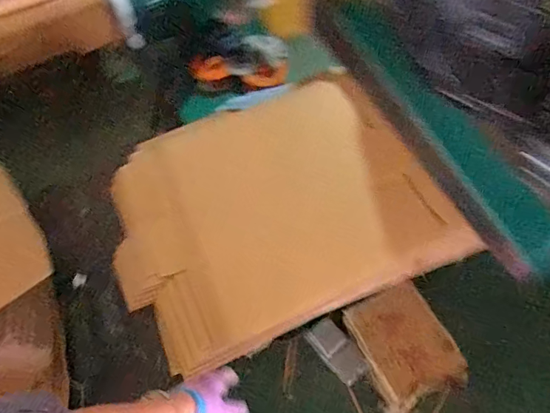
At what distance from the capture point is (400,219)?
0.878m

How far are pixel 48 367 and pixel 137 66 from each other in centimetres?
114.2

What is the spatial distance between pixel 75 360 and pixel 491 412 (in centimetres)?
112.5

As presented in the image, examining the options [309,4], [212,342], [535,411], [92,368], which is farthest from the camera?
[92,368]

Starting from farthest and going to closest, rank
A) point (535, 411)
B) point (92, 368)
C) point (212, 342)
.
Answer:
point (92, 368) → point (535, 411) → point (212, 342)

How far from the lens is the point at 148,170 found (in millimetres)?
916

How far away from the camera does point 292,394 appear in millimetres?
1178

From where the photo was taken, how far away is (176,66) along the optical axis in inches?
63.98

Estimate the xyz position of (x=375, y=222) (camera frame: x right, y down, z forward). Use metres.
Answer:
(0.213, 0.034, 0.891)

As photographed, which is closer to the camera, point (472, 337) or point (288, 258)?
point (288, 258)

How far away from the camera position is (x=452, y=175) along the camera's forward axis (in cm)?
33.6

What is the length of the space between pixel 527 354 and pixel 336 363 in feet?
1.605

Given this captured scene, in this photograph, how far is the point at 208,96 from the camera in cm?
166.6

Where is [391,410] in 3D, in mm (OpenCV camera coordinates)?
(303, 532, 1091)

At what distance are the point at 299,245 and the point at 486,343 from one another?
2.122 feet

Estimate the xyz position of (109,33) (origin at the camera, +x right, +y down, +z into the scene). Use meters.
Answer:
(-0.623, -0.651, 1.566)

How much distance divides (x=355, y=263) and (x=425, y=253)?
0.487 ft

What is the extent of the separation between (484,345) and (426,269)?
429mm

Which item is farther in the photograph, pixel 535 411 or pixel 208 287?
pixel 535 411

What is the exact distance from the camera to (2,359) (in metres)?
0.878

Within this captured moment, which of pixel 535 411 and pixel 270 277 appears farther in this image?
pixel 535 411

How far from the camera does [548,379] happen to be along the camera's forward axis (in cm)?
104.1

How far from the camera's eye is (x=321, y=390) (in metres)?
1.178
